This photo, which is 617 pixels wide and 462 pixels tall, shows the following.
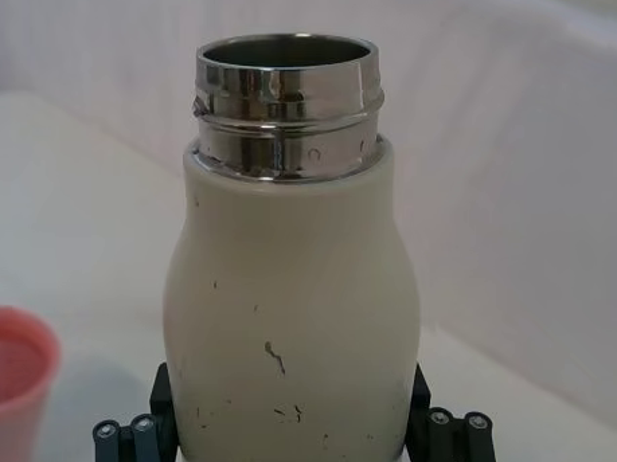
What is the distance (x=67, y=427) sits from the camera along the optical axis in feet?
1.016

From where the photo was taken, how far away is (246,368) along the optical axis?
4.72 inches

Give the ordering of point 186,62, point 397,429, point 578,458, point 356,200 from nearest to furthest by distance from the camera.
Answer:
point 356,200, point 397,429, point 578,458, point 186,62

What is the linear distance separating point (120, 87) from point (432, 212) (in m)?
0.392

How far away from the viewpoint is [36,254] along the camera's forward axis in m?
0.432

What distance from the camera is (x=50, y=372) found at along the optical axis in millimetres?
240

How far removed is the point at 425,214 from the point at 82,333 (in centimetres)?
30.9

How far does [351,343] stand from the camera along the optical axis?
0.119 meters

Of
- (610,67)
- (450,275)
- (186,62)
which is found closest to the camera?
(610,67)

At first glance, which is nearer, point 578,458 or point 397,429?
point 397,429

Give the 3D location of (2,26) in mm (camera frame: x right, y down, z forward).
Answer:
(-416, -279, 673)

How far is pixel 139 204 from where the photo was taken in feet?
1.801

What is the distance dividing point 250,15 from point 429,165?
22.5cm

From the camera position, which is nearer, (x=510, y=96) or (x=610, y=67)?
(x=610, y=67)

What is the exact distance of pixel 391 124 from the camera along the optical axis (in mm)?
479

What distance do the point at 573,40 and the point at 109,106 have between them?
501 mm

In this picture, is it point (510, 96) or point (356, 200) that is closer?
point (356, 200)

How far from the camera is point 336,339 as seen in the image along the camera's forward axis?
0.117 meters

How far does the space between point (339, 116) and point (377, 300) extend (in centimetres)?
4.2

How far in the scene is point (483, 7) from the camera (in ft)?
1.359

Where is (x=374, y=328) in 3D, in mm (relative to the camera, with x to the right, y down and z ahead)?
(15, 22, 121)

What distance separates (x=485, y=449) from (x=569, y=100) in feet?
1.114

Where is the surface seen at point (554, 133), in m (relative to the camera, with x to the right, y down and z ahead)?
(0.190, -0.076, 0.420)
